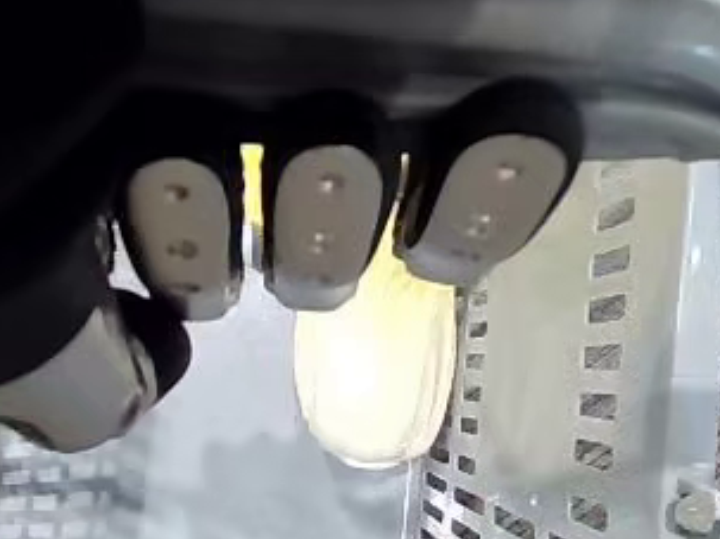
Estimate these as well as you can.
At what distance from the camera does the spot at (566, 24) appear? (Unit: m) Roughly 0.071 meters
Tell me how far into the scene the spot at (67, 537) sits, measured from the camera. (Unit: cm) Roughly 32.4 centimeters
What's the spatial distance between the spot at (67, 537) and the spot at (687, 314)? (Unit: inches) Roughly 11.3 inches
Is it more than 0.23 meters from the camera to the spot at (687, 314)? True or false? False
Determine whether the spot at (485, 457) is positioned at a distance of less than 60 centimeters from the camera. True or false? True
